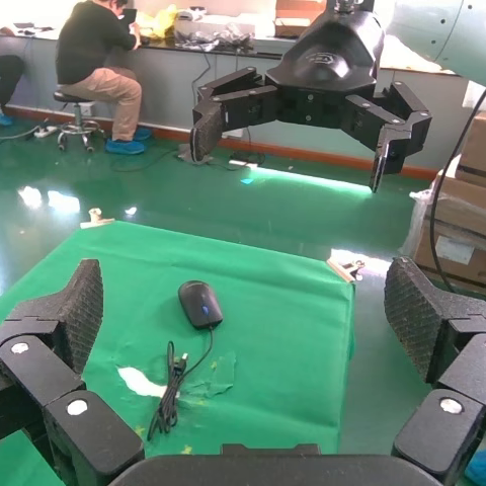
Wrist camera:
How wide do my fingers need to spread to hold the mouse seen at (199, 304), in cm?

I'd put it at 6.1cm.

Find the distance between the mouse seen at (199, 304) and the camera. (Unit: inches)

It's about 28.6in away.

